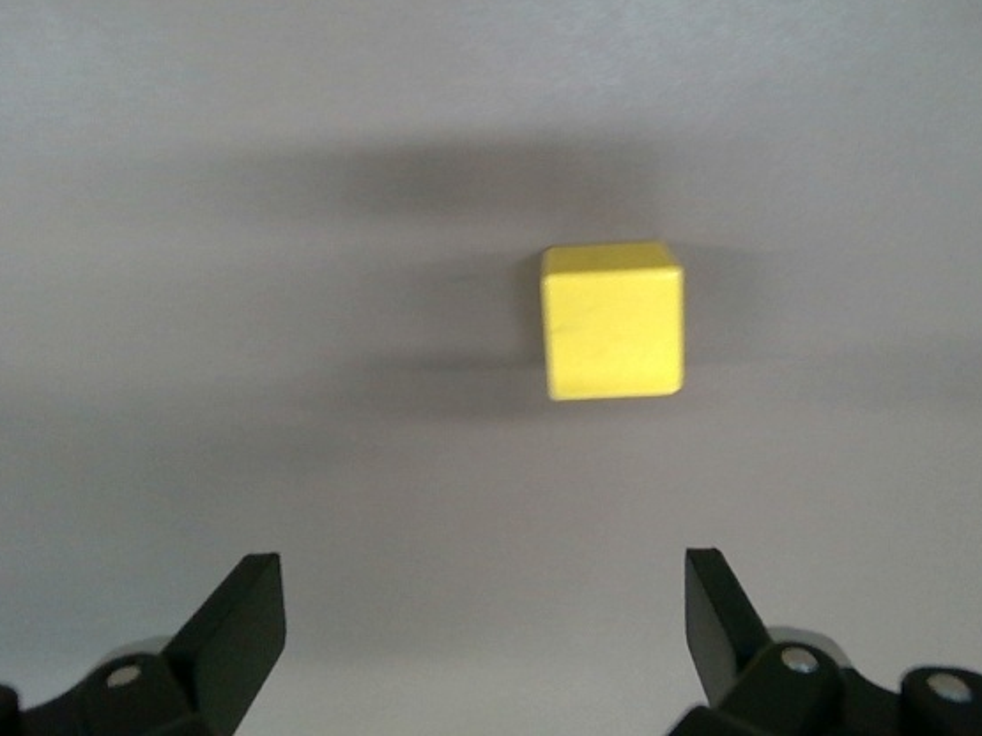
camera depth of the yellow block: 251 mm
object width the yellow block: 52 mm
